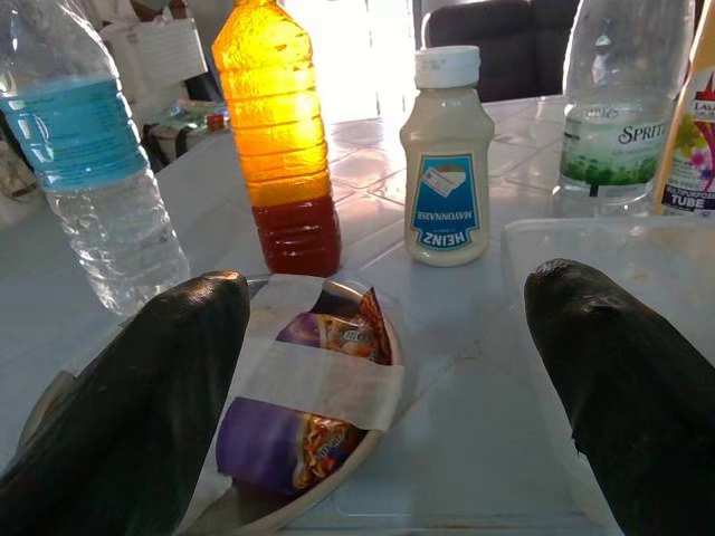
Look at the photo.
how long the small mayonnaise bottle at (448, 156) in real life
A) 21.3 centimeters B) 32.7 centimeters C) 13.9 centimeters
C
How far away does the small mayonnaise bottle at (448, 156) sit from the point where this was shot?
A) 18.8 centimeters B) 8.0 centimeters C) 12.3 centimeters D) 28.7 centimeters
D
From this photo, how wide is the small mayonnaise bottle at (448, 156)?
A) 5.3 centimeters B) 7.5 centimeters
A
